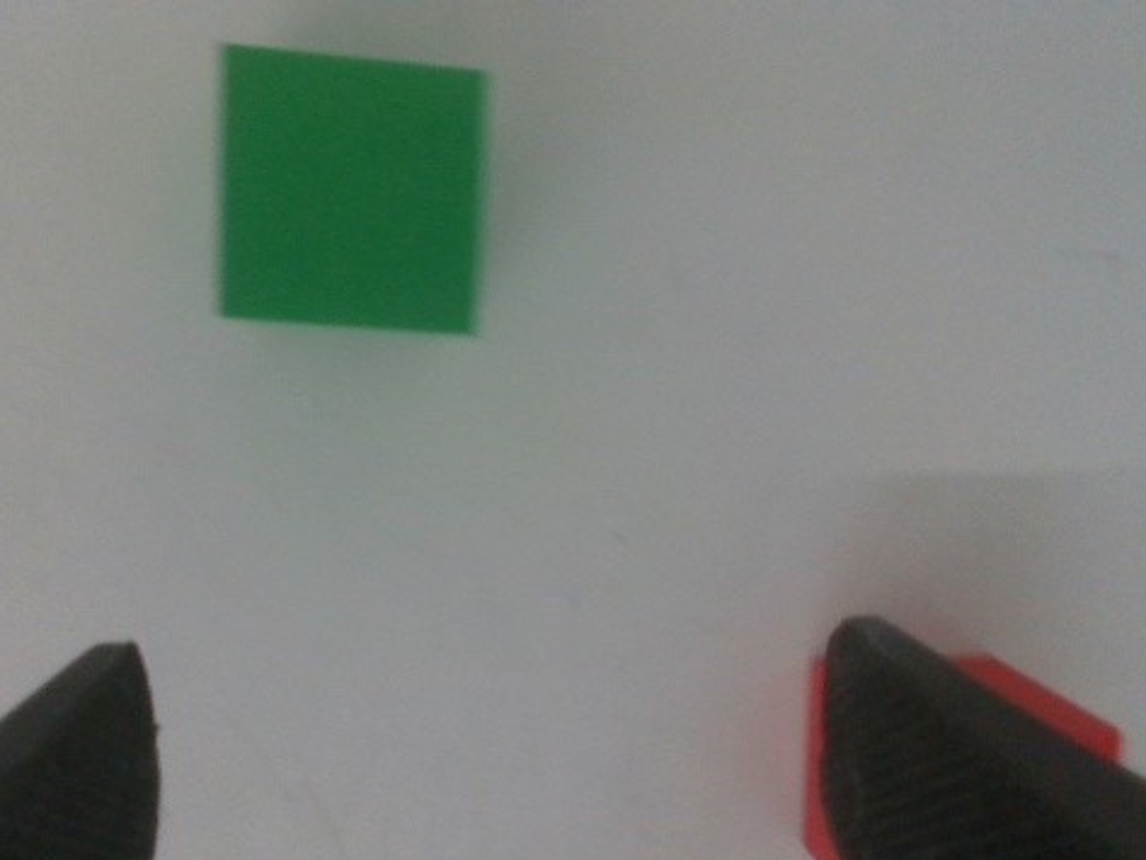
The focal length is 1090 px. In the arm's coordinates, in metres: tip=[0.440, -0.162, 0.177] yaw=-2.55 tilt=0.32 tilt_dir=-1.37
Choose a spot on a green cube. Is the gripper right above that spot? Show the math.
Green cube: at (352, 136)
Going straight down, the gripper lands at: (412, 507)
Gap right in the image ≈ -0.011 m
Gap up in the image ≈ 0.079 m
Image right, in the arm's axes = (cos(yaw), sin(yaw)) = (cos(-2.55), sin(-2.55)) = (-0.830, -0.558)
Image up, in the arm's axes = (-sin(yaw), cos(yaw)) = (0.558, -0.830)
Move = gap right * image right + gap up * image up = -0.011 * (-0.830, -0.558) + 0.079 * (0.558, -0.830) = (0.053, -0.059) m
New position = tip + move = (0.440, -0.162) + (0.053, -0.059) = (0.493, -0.221) m
Length of the move = sqrt(0.053^2 + (-0.059)^2) = 0.079 m
Lined up (within 0.02 m)? 0.079 >= 0.02, so no
